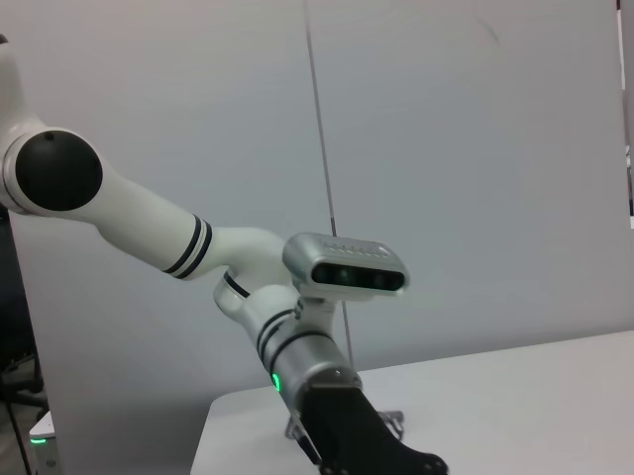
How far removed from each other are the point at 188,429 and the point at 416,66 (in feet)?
2.00

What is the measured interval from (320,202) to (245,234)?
0.30 meters

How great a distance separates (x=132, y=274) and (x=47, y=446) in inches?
11.49

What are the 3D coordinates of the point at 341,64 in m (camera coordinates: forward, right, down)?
(0.830, 0.024, -0.240)

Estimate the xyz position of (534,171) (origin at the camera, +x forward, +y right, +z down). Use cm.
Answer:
(86.5, 30.2, -9.7)

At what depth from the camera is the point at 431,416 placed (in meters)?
0.70

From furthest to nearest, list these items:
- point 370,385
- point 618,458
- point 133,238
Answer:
point 370,385 → point 618,458 → point 133,238

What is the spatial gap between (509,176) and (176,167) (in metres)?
0.47

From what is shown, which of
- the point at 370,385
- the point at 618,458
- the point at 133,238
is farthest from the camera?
the point at 370,385

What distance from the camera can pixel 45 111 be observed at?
81.2cm

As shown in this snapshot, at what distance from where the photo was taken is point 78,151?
1.489 feet

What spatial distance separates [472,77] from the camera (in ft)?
2.76

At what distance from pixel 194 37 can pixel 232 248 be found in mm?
395

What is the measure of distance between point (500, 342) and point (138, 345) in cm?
52.8

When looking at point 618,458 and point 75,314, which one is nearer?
point 618,458

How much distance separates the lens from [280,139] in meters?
0.84

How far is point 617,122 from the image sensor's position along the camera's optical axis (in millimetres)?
861

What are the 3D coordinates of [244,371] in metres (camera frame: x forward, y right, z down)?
(0.871, -0.115, 0.193)

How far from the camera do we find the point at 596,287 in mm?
895

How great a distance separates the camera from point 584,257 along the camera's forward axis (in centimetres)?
88.8

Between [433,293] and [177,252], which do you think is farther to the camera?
[433,293]

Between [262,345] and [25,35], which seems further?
[25,35]

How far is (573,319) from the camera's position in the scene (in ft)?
2.95
